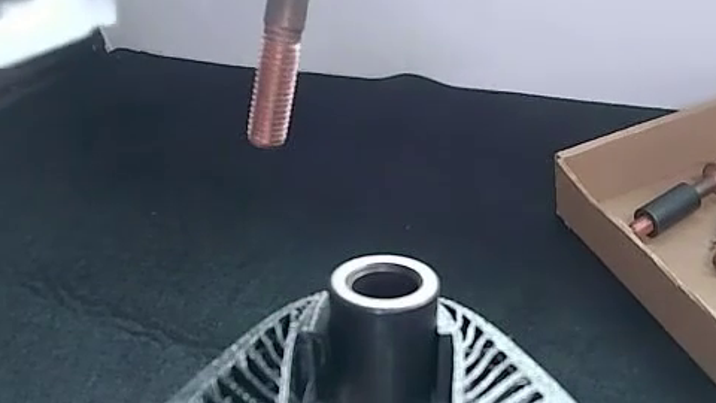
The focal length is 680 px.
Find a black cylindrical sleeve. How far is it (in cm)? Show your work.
Position in the image: (384, 376)
Edges: (325, 361), (436, 370)
Size in pixels = sqrt((436 - 325)^2 + (370 - 361)^2) = 111 px
Physical size: about 2.1 cm
Depth = focal length * physical size / size in pixels = 680 * 2.1 / 111 = 12.9 cm
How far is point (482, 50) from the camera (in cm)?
52.0
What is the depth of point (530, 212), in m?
0.412
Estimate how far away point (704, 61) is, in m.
0.444
